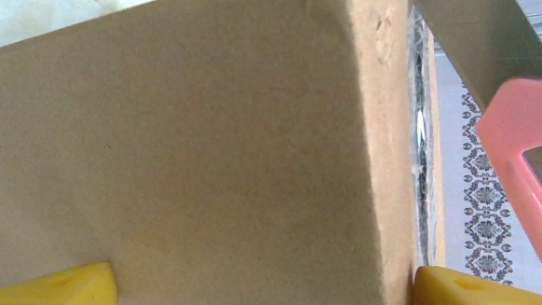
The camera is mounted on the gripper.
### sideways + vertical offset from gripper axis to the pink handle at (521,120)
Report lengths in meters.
0.062m to the right, 0.040m up

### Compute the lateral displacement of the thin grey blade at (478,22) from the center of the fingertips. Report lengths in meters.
0.053m to the right

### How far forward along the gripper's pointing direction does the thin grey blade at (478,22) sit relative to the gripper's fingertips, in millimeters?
25mm

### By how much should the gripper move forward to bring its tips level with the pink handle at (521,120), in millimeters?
12mm

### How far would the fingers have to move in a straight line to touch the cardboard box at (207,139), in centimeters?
4.8cm

